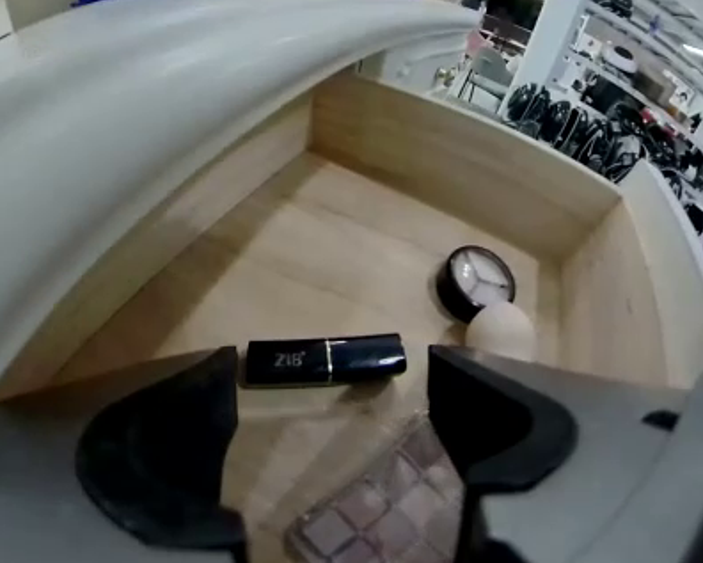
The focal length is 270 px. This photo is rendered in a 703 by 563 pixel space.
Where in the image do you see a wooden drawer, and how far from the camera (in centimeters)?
[462,164], 18.0 centimeters

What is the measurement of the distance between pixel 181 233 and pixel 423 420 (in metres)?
0.170

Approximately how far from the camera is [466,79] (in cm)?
206.0

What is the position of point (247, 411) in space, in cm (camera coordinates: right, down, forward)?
(-4.9, 6.5, 12.4)

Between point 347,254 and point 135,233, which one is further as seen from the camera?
point 347,254

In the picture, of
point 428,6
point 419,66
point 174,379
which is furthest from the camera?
point 419,66

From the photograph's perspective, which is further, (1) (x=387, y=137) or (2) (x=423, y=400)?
(1) (x=387, y=137)

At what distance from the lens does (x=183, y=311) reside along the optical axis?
0.451 feet

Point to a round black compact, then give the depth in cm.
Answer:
[478, 281], 16.4 cm

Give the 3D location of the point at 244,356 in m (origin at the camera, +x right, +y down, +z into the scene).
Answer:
(-0.055, 0.040, 0.136)

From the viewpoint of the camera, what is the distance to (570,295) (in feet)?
0.568

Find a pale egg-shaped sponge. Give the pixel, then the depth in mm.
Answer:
(501, 331), 128 mm

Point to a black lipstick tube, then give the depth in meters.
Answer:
(323, 359), 0.125 meters

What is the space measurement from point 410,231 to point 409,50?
0.569 ft

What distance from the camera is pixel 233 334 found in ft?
0.456

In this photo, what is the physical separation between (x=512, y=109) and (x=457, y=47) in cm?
192.5

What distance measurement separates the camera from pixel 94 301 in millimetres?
106

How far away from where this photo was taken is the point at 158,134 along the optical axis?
3.1 cm

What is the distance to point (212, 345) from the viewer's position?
0.134m

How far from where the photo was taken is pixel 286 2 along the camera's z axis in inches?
1.75

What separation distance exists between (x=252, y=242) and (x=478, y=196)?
0.172 metres
